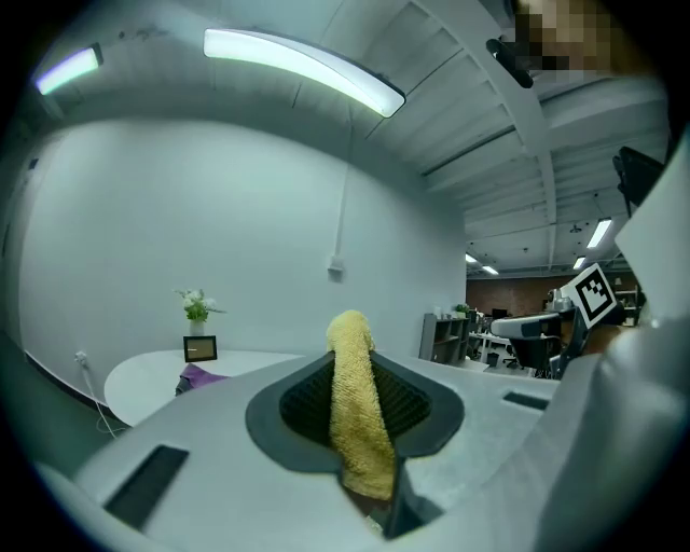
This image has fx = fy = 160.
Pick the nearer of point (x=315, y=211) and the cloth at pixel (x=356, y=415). the cloth at pixel (x=356, y=415)
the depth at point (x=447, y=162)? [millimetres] 1350 millimetres
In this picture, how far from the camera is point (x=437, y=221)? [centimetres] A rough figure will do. 169 centimetres
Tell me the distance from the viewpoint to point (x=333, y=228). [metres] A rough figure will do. 1.07 metres
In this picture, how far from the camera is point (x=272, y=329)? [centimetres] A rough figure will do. 85 centimetres
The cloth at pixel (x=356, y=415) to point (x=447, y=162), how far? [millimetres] 2065 millimetres
